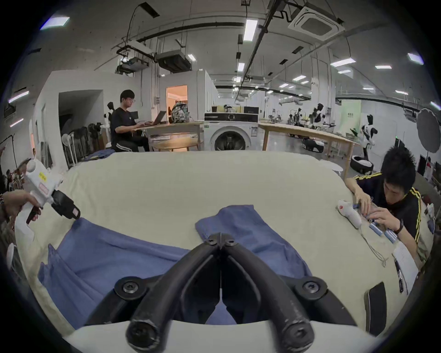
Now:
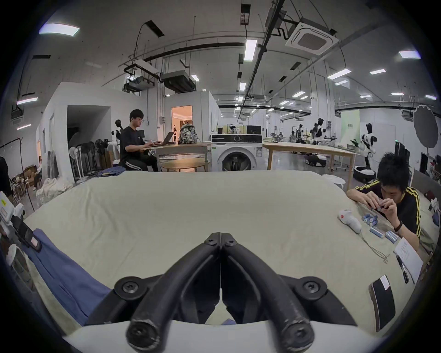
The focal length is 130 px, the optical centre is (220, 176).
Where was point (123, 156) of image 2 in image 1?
[114, 138]
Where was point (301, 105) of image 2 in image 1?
[302, 89]
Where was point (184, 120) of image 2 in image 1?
[179, 100]
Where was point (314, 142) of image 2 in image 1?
[312, 127]
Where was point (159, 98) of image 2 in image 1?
[153, 78]
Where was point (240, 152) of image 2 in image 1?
[234, 131]
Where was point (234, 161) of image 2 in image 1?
[228, 141]
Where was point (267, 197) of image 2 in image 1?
[260, 179]
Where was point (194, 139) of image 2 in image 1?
[187, 117]
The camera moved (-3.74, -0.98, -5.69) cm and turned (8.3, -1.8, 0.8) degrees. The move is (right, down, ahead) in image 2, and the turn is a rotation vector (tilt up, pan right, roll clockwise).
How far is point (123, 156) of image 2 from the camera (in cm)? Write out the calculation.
In image 1: (114, 138)
Lens distortion: too large to triangulate
Depth: about 149.9 cm
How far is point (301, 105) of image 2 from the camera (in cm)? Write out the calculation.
In image 1: (302, 89)
Lens distortion: too large to triangulate
Depth: about 658.1 cm
